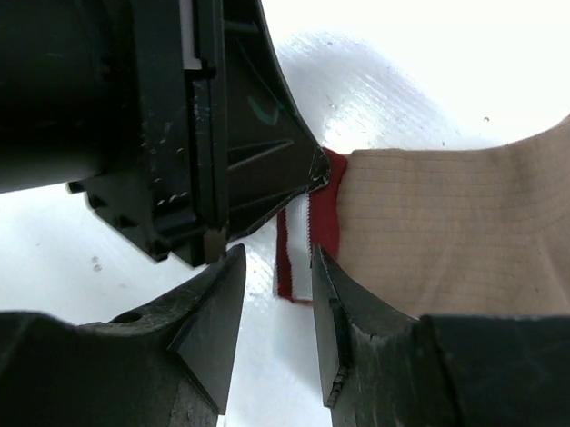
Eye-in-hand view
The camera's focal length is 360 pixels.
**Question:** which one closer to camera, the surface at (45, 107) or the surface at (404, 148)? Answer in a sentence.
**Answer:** The surface at (45, 107) sits closer.

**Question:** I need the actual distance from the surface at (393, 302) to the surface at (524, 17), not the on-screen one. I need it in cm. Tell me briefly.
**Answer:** Estimated: 15.2 centimeters.

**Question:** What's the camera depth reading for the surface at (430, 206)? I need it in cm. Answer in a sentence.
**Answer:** The depth is 17.3 centimeters.

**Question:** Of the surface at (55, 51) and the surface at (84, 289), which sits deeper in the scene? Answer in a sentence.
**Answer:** That's the surface at (84, 289).

